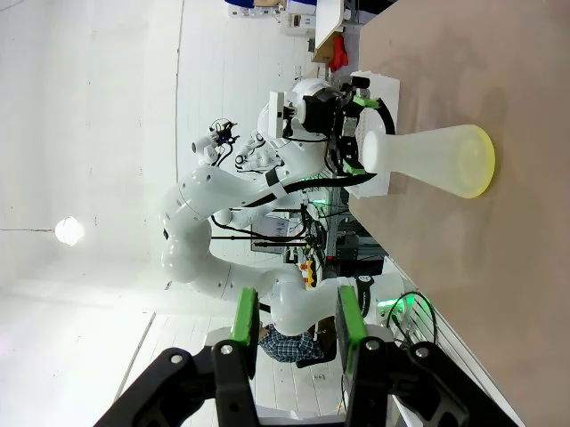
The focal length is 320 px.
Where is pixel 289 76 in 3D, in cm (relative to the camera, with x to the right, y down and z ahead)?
(3.3, -211.7, 444.2)

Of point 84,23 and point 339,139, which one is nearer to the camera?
point 339,139

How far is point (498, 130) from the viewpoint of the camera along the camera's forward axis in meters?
0.347

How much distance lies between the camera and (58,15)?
340.0cm

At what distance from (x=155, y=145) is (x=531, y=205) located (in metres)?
4.819

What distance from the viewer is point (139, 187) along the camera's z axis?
457.7 centimetres

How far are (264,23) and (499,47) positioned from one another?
15.294 feet

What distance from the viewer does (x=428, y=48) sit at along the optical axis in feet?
1.633

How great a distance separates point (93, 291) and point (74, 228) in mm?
1419

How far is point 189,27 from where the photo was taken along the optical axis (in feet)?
12.933

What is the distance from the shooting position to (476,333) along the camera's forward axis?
0.382 m

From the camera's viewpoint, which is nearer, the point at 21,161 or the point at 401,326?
the point at 401,326

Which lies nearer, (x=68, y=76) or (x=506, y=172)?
(x=506, y=172)

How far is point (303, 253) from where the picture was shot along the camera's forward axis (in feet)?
8.454

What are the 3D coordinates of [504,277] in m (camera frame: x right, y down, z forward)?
(0.276, 0.075, 0.338)

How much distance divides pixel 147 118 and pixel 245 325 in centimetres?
487.4

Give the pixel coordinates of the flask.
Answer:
[437, 161]

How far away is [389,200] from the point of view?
28.33 inches
